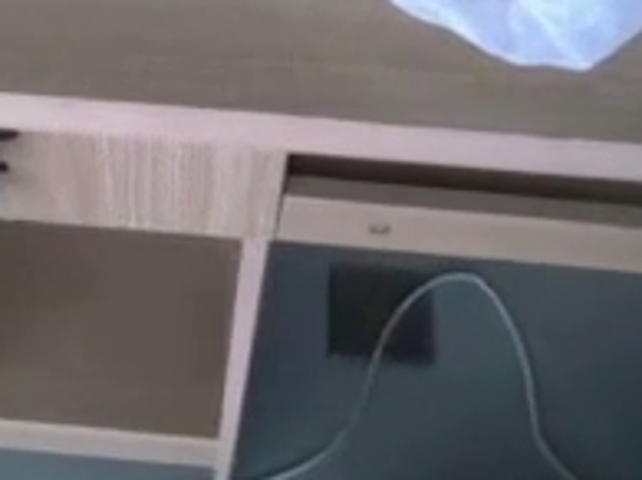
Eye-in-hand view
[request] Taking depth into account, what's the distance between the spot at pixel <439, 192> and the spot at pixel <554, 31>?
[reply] The distance is about 135 millimeters.
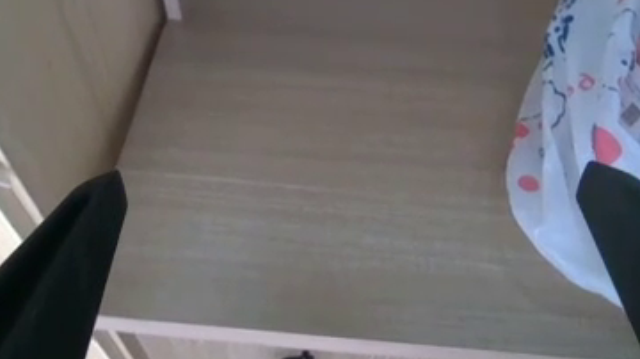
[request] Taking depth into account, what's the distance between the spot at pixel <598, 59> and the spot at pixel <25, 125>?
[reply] The distance is about 394 millimeters.
